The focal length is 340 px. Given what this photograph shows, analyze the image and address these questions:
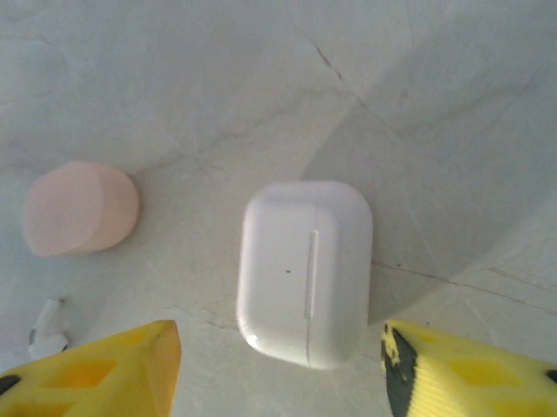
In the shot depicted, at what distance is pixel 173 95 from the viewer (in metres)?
0.164

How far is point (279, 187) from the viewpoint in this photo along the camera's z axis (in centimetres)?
11.8

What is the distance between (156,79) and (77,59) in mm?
70

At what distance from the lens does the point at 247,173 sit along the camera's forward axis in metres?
0.142

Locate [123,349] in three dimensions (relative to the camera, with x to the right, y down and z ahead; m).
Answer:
(-0.033, 0.030, 0.073)

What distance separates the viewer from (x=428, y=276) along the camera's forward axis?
0.109 metres

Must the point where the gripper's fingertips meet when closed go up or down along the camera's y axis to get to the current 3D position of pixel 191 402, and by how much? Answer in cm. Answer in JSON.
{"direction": "down", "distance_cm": 4.7}

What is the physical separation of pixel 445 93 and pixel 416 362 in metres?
0.085

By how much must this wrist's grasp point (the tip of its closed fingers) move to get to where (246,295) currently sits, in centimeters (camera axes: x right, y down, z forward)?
(-1.1, -0.6, 2.2)

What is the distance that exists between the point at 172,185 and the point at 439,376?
131 millimetres

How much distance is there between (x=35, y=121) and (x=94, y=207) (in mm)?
115

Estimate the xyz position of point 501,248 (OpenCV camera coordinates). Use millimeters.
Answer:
(68, 11, 101)

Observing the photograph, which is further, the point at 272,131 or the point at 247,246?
the point at 272,131

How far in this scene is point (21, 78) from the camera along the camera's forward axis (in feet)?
0.742

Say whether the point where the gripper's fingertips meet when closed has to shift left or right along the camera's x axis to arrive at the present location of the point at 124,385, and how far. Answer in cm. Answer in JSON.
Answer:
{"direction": "left", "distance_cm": 2.9}

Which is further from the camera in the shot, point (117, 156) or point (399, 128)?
point (117, 156)

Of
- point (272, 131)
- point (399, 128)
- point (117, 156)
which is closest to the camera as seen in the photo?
point (399, 128)

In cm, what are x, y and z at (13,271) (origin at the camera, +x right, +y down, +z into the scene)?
(-16.1, 3.8, 20.9)

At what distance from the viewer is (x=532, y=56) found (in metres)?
0.102

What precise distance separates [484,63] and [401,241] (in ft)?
0.204

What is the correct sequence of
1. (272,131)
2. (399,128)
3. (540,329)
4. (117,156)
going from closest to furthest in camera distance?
(540,329) → (399,128) → (272,131) → (117,156)

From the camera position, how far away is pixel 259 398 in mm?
130

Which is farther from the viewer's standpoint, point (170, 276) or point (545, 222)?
point (170, 276)

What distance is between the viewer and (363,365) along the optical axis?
0.115 meters

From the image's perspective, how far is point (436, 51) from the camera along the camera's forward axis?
4.48 inches

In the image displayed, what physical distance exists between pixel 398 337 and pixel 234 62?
0.127 metres

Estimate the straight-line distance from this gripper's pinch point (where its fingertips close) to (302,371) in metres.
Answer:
0.040
